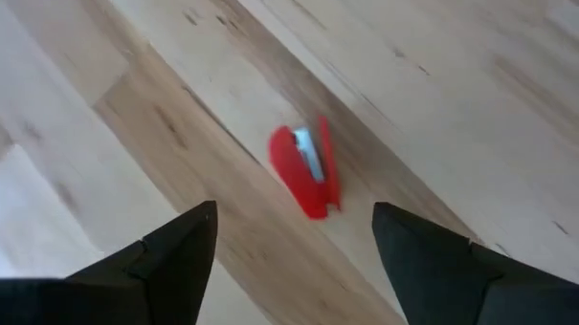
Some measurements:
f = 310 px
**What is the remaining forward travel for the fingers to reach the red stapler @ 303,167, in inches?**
The forward offset of the red stapler @ 303,167 from the gripper's fingertips along the approach axis is 0.7 inches.

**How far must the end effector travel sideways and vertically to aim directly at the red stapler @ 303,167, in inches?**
The planar move that aligns the end effector with the red stapler @ 303,167 is 0.0 inches right and 0.5 inches up.

